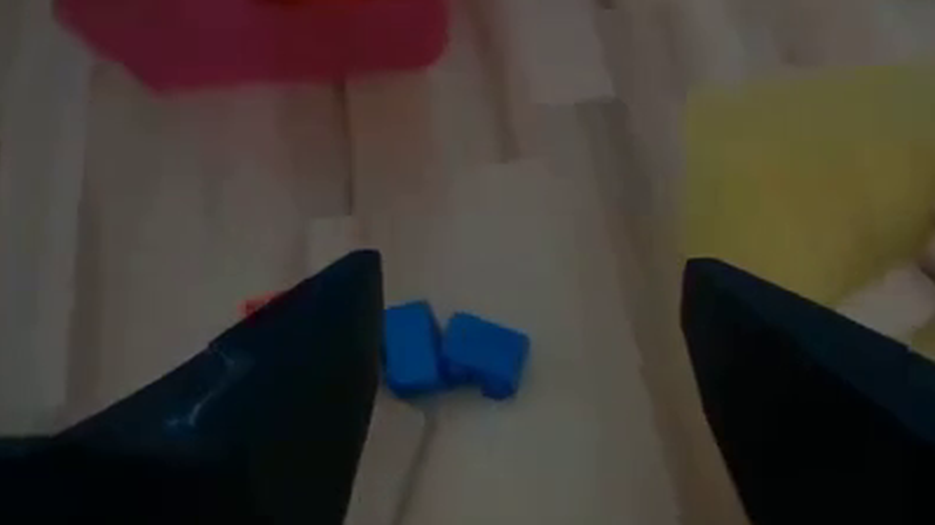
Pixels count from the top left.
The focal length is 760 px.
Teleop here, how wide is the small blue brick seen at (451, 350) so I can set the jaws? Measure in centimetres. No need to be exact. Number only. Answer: 3
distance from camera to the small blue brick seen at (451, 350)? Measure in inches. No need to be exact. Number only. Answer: 12
